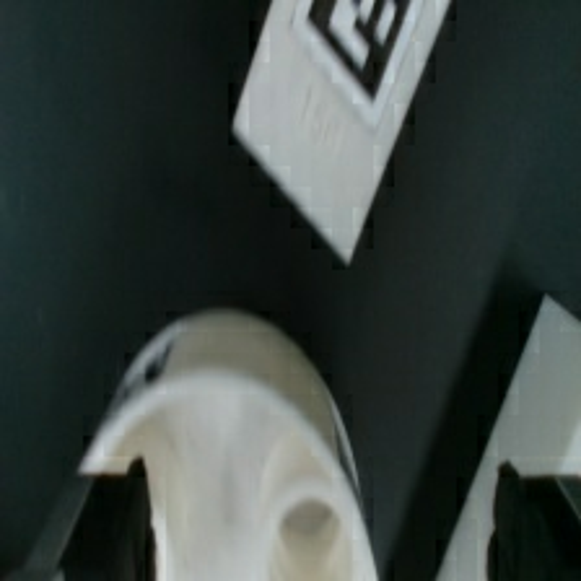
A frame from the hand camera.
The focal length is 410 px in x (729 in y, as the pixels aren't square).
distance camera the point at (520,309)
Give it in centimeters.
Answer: 14.7 cm.
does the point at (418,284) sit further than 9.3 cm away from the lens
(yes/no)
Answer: yes
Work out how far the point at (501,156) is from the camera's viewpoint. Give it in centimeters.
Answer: The depth is 13.8 cm.
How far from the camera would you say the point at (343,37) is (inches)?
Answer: It's roughly 3.9 in from the lens.
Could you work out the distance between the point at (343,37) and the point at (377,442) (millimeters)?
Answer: Best guess: 87 mm.
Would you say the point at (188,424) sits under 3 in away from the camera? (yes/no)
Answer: no
